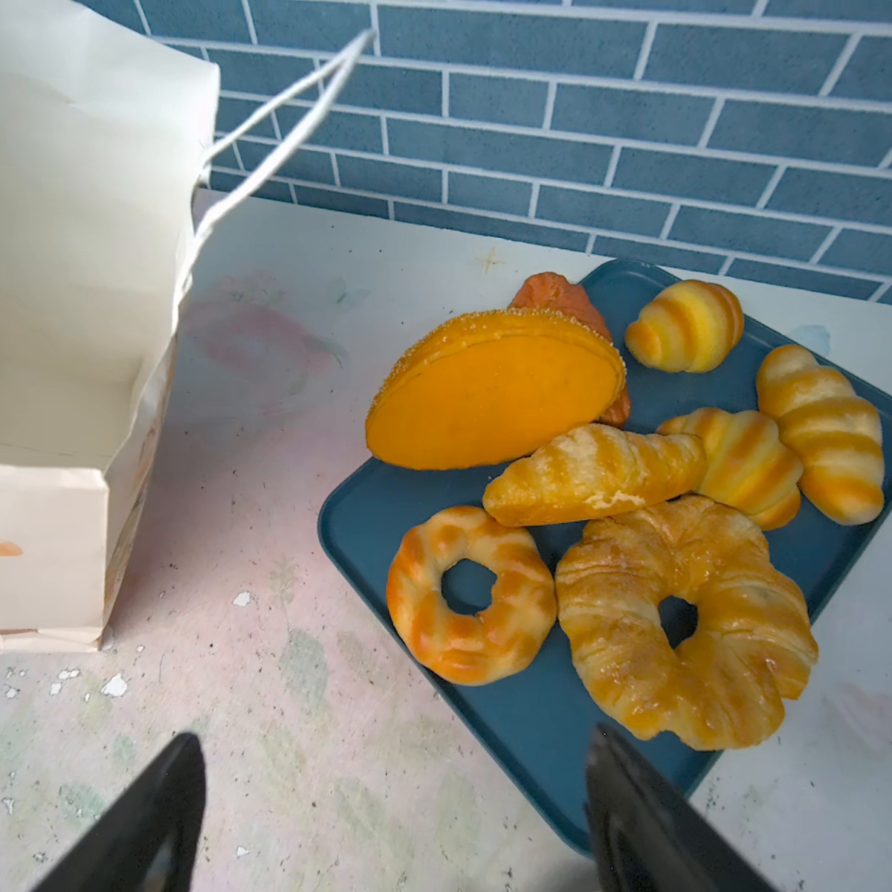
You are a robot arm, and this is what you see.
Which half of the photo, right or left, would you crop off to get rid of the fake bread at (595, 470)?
right

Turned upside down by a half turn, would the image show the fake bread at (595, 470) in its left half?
yes

